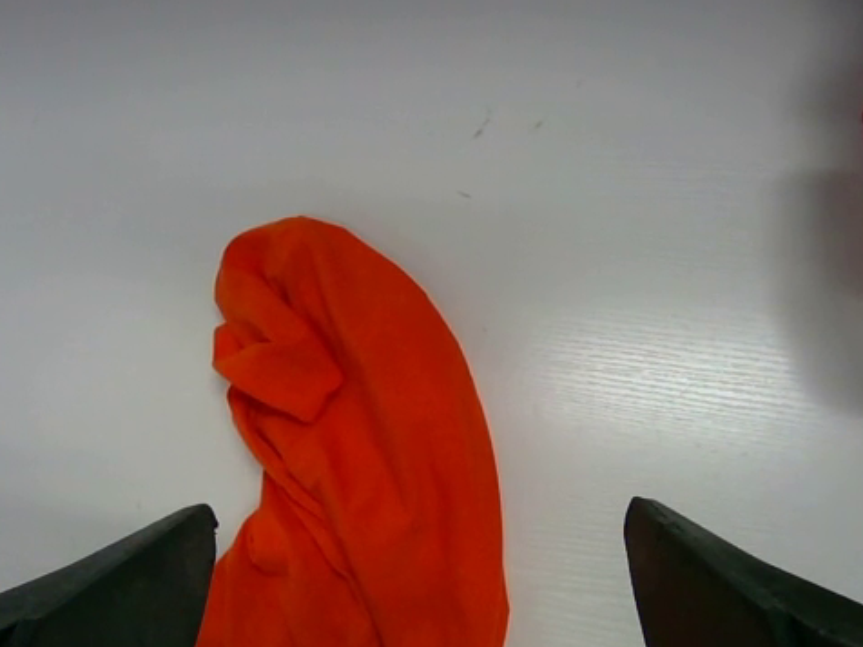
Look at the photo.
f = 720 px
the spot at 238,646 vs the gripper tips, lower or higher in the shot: lower
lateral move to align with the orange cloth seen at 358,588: left: 5.0 cm
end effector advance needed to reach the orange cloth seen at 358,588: 13.7 cm
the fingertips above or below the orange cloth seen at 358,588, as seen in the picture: above
